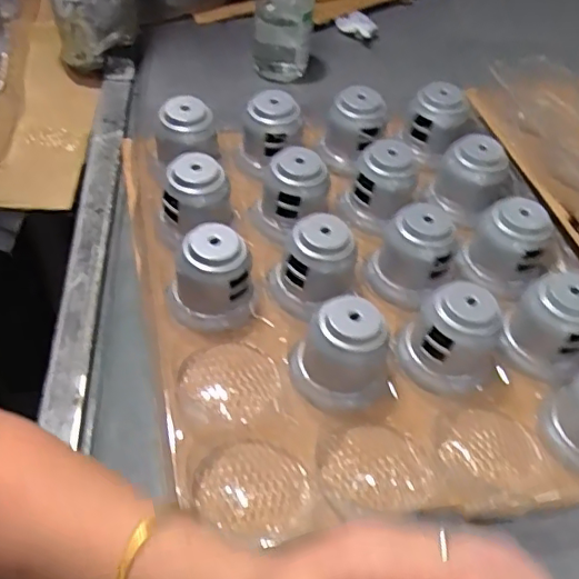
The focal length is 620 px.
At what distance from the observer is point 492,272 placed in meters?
0.677

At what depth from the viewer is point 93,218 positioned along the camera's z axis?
0.695 metres

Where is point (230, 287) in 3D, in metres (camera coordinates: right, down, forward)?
(-0.056, -0.002, 0.589)

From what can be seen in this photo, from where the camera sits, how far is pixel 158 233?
654 millimetres

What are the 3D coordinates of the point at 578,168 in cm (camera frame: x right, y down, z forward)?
(34.3, -14.4, 76.6)

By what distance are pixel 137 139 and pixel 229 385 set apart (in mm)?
365

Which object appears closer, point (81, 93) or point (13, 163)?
point (13, 163)

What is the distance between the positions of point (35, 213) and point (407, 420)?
0.487m

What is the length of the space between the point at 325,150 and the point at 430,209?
8.12 inches

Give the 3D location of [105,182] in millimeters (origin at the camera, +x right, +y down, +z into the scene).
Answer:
(-225, -130, 751)

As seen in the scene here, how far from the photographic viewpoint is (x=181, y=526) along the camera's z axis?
27.7cm

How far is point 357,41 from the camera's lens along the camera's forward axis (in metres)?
1.004

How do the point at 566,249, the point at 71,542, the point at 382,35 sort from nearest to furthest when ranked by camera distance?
1. the point at 71,542
2. the point at 566,249
3. the point at 382,35

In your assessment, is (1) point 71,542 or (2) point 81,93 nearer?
(1) point 71,542

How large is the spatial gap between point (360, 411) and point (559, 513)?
18.4cm

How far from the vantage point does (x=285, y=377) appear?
1.871 feet

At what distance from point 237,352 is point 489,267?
284 millimetres

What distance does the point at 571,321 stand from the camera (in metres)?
0.589

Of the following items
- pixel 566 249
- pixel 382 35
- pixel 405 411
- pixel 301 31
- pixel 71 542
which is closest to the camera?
pixel 71 542

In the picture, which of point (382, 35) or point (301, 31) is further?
point (382, 35)

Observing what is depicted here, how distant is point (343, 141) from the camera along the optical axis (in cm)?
78.3

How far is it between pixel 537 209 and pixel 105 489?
533 mm

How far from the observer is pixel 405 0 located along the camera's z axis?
111.7 cm
